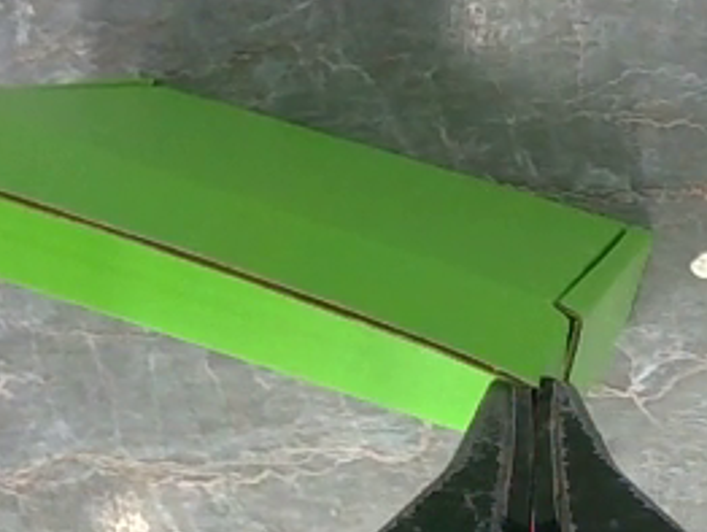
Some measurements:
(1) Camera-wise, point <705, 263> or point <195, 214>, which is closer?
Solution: point <195, 214>
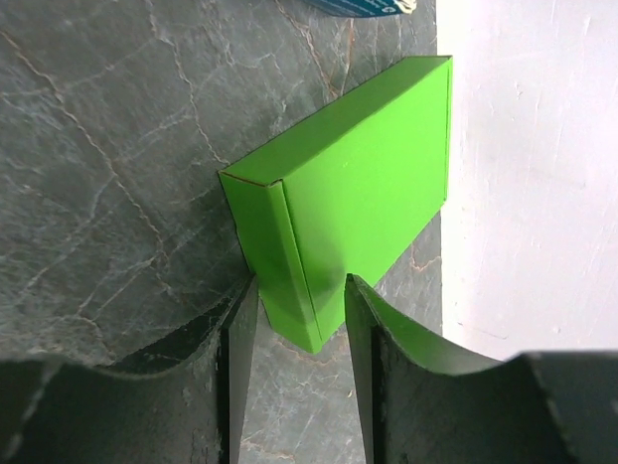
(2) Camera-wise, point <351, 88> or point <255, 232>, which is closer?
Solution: point <255, 232>
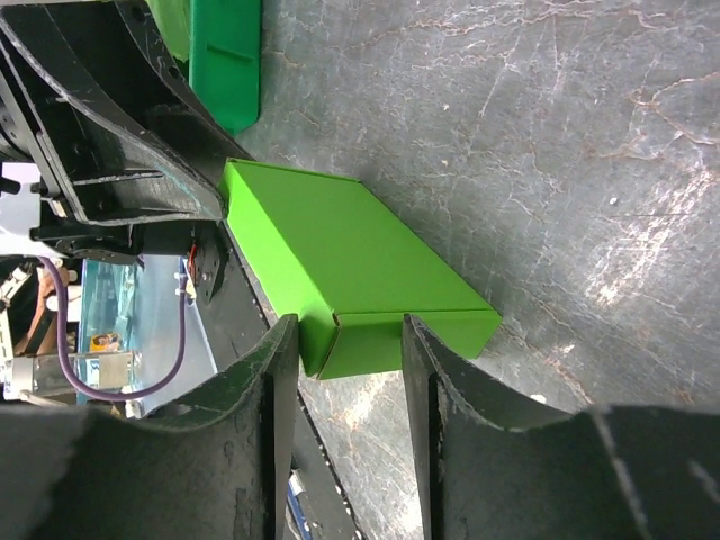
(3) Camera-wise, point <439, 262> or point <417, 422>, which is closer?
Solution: point <417, 422>
